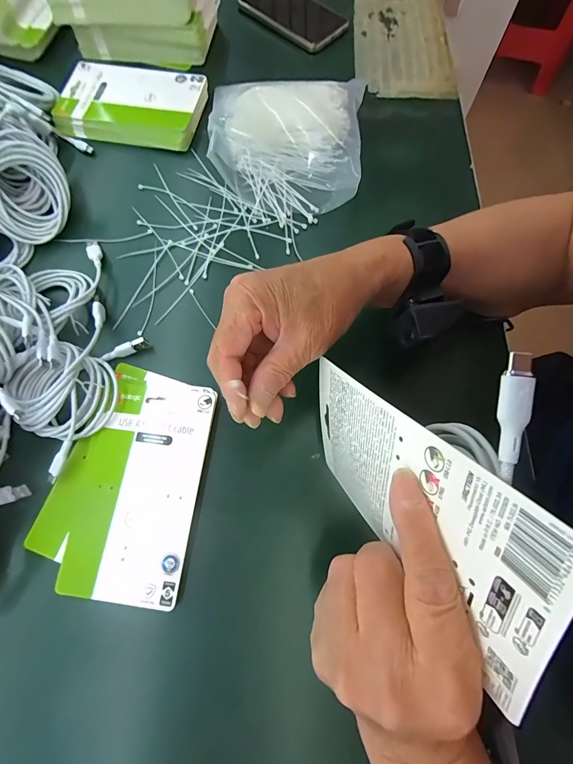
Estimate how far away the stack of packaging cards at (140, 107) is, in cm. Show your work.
Endpoints: (58, 98), (201, 116)
Actual span ≈ 18.5 cm
Apparent span = sqrt((201 - 58)^2 + (116 - 98)^2) = 144 px
Focal length ≈ 340 px
Distance = focal length * actual span / apparent span = 340 * 18.5 / 144 = 43.7 cm
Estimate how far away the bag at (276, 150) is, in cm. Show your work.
Endpoints: (207, 150), (361, 150)
Actual span ≈ 17.8 cm
Apparent span = 361 - 207 = 154 px
Distance = focal length * actual span / apparent span = 340 * 17.8 / 154 = 39.3 cm
